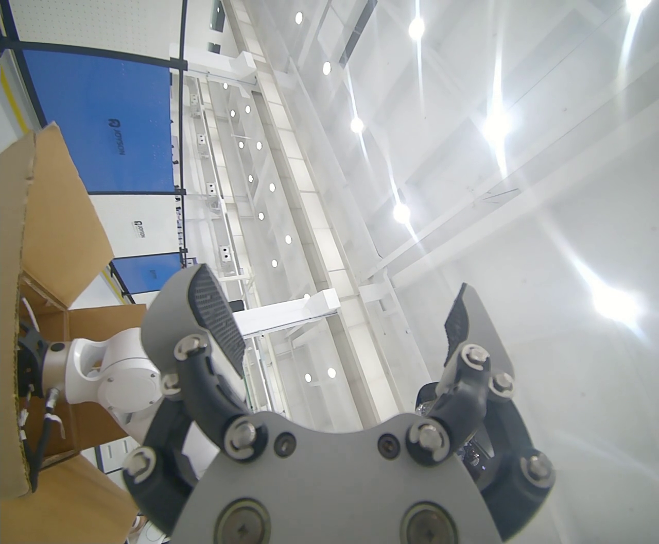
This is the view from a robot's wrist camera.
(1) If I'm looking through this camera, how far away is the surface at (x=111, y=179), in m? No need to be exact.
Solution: 2.33 m
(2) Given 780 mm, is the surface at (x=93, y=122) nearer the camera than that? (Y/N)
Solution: N
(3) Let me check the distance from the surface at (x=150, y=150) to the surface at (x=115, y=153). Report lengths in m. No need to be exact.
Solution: 0.29 m
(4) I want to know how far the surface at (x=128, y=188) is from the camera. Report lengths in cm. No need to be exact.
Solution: 250 cm
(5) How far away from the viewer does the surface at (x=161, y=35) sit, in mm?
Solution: 1559 mm
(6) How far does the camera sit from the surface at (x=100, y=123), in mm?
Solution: 1877 mm
